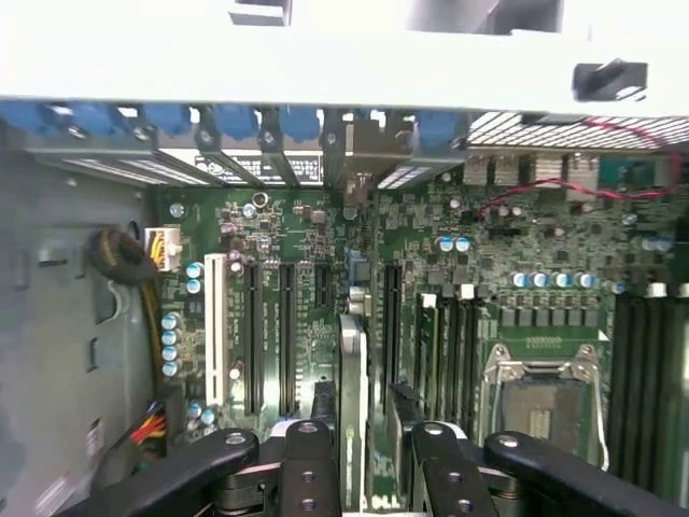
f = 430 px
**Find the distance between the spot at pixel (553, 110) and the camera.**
The spot at pixel (553, 110) sits about 10.0 centimeters away.

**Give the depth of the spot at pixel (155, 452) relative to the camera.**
Close to 22.4 centimeters.

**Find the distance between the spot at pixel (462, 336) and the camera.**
About 25.5 centimeters from the camera.

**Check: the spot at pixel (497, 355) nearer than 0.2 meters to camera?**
No

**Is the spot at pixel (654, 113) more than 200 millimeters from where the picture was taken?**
No

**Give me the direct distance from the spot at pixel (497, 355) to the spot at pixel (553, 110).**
The distance is about 18.8 centimeters.

